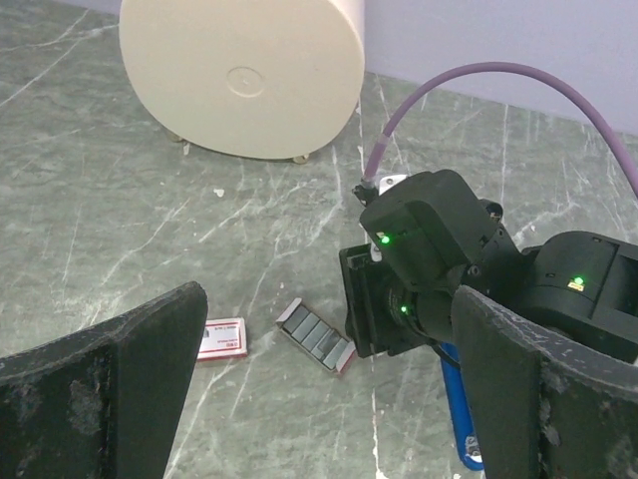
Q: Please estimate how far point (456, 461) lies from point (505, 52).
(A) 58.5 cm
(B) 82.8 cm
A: (A) 58.5 cm
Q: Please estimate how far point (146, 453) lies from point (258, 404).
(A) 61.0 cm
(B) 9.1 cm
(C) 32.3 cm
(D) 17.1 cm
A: (C) 32.3 cm
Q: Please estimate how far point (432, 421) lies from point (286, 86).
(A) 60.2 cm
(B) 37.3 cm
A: (B) 37.3 cm
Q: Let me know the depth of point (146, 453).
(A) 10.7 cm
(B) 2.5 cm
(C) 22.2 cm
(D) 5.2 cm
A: (A) 10.7 cm
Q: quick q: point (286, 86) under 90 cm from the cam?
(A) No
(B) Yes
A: (B) Yes
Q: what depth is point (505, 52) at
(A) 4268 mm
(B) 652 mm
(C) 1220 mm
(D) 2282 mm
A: (B) 652 mm
